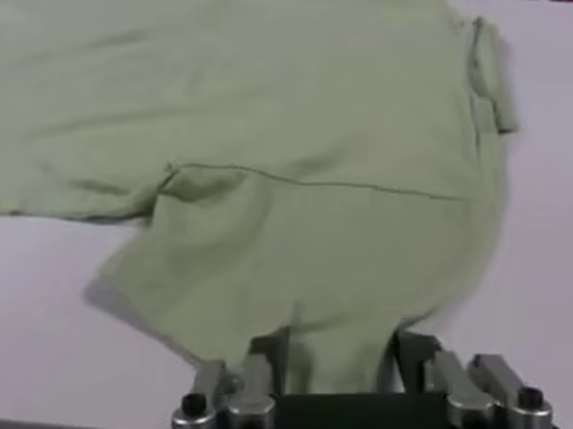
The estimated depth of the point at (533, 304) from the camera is 28 centimeters.
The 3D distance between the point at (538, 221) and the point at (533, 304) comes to 7 centimeters.
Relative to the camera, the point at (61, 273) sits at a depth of 31 centimeters.
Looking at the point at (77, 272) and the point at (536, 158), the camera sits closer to the point at (77, 272).
